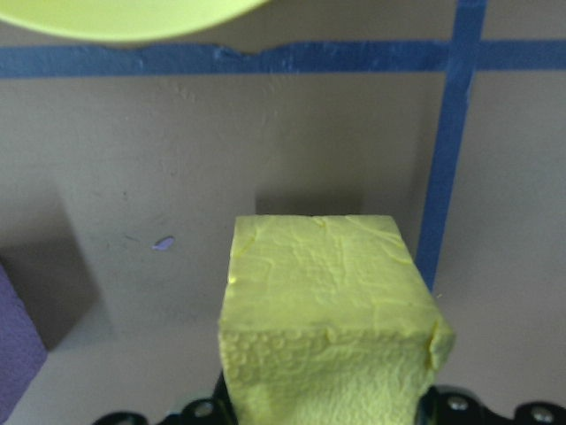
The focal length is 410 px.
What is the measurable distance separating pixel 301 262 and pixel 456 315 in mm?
109

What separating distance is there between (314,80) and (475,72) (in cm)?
5.7

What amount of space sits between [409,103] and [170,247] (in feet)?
0.36

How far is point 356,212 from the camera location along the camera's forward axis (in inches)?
6.54

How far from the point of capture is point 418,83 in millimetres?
144

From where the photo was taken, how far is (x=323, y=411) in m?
0.11

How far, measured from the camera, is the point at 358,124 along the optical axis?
150 mm

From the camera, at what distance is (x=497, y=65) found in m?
0.14

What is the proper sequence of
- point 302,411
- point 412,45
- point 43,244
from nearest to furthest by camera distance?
point 302,411
point 412,45
point 43,244

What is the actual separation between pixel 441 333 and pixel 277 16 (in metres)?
0.11

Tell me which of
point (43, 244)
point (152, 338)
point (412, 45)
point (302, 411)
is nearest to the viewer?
point (302, 411)

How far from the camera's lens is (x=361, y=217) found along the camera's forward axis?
147 mm

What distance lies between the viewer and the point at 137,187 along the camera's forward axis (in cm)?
15.7

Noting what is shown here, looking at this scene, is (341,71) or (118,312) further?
(118,312)

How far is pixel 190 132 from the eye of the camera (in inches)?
5.85

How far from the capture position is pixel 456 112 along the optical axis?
5.87 inches

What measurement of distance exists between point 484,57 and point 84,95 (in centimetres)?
13.9

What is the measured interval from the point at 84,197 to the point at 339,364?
116 millimetres

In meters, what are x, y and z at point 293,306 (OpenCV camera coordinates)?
(0.002, 0.025, 0.106)

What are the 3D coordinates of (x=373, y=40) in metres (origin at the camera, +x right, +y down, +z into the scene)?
(0.029, -0.057, 0.137)

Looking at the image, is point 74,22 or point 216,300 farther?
point 216,300

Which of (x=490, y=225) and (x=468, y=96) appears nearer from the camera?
(x=468, y=96)

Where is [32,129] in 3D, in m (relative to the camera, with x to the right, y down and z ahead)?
(-0.091, -0.029, 0.146)
